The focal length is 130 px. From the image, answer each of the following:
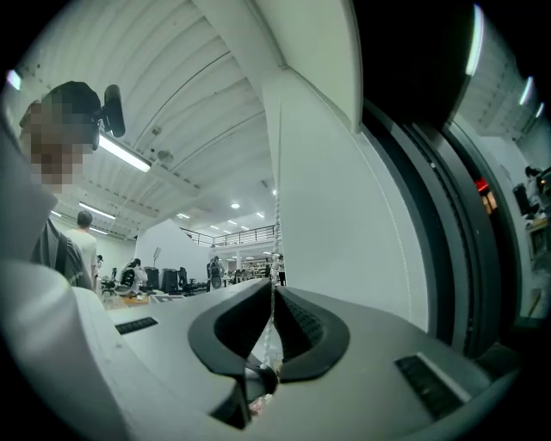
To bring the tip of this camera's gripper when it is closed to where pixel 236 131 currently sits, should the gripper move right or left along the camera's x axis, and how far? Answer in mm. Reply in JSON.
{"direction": "left", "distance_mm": 413}

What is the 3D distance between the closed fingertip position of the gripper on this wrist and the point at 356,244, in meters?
0.165

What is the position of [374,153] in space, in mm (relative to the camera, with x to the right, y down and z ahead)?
(209, -137, 210)

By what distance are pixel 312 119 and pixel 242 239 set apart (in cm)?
452.1

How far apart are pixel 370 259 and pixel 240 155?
1853 mm

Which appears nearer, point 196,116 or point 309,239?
point 309,239

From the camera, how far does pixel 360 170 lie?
216 mm

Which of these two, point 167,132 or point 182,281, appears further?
point 182,281

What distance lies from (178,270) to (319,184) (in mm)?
4960

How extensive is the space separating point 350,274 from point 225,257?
4.946 m

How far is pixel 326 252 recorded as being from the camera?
0.205 meters

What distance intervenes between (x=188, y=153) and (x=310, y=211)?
192.6cm

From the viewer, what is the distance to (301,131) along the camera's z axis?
12.13 inches

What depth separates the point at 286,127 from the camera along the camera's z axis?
337 millimetres

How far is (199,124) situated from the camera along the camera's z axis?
3.669ft

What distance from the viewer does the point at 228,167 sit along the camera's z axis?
5.992 ft

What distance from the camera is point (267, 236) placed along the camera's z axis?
4307 millimetres

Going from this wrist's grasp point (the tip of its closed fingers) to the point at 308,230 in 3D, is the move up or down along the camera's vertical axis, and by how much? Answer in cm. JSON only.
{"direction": "up", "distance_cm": 3.4}

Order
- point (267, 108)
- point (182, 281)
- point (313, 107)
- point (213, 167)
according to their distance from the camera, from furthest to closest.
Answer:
point (182, 281) > point (213, 167) > point (267, 108) > point (313, 107)

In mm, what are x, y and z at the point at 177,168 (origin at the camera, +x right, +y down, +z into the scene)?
(-1469, -800, 1664)

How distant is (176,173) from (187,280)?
143.93 inches

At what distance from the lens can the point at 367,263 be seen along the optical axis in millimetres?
172

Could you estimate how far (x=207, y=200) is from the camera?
2.251 metres

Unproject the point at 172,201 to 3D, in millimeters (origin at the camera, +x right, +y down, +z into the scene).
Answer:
(-2231, -404, 2456)

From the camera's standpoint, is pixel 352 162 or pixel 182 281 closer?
pixel 352 162

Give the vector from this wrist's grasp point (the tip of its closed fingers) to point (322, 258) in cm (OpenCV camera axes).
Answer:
(9.0, 1.2, 9.9)

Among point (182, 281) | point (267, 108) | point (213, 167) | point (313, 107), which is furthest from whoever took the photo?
point (182, 281)
